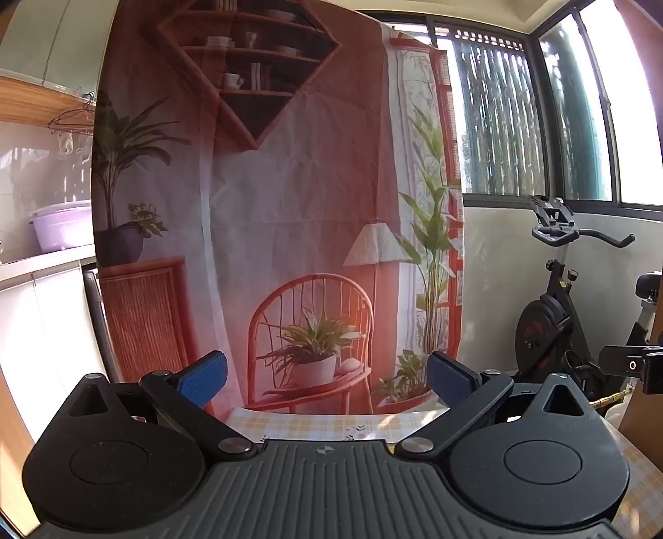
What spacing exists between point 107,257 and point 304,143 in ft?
1.82

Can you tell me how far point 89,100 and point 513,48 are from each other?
8.439 feet

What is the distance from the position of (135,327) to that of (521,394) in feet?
2.37

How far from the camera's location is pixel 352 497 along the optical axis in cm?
4.6

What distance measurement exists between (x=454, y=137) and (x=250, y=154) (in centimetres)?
83.8

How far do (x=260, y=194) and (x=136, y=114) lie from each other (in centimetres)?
36.8

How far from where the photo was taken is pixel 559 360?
1067mm

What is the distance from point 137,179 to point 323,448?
0.70 meters

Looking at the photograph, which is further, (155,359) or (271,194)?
(271,194)

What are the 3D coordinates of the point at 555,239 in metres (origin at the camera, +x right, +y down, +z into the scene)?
(0.836, -0.152, 0.898)

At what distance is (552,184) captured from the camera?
1.49 meters

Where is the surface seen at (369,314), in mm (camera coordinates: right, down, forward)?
(134, 102, 955)

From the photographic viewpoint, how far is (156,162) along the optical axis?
57.7cm

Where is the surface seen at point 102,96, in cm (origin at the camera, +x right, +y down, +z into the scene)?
(-50.7, -42.1, 47.4)

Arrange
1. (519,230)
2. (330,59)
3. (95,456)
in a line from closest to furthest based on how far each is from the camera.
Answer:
(95,456), (330,59), (519,230)

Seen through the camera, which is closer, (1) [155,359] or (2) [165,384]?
(2) [165,384]

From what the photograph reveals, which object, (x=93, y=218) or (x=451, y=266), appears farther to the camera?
(x=451, y=266)

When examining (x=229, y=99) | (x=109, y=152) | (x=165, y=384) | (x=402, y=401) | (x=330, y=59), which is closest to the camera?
(x=165, y=384)

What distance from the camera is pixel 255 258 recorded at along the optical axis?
0.74 meters

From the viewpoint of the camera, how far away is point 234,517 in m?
0.04

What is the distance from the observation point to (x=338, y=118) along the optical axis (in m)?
0.79

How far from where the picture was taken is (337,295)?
0.88 metres

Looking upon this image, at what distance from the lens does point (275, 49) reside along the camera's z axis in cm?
65.6
